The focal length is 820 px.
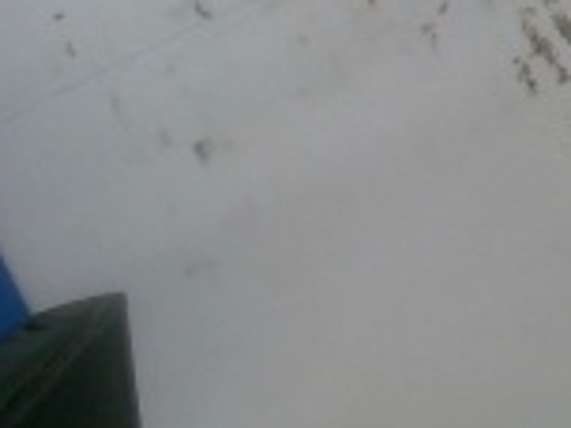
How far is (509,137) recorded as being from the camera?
28.7 centimetres

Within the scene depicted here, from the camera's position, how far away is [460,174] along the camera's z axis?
0.29 metres

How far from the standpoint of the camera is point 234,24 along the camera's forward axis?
29.9 centimetres

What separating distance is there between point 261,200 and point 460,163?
2.83 inches

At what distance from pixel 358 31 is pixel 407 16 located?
0.060 feet

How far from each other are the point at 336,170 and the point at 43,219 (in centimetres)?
10.4

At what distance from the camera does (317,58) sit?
29.6 cm

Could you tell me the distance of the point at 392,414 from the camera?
28.4 centimetres

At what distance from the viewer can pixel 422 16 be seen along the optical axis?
11.56 inches

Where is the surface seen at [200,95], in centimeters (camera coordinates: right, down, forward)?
(-2.9, -4.1, 29.8)

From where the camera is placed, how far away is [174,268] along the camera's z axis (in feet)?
0.96

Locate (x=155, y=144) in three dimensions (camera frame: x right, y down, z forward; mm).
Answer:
(-44, -24, 298)

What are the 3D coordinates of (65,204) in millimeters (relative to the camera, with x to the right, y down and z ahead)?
(-76, -3, 299)

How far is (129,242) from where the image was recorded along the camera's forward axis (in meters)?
0.30

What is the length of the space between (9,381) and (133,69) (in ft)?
0.76

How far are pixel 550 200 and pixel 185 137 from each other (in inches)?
5.17

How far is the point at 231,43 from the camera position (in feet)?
0.98

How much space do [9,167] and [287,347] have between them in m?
0.12
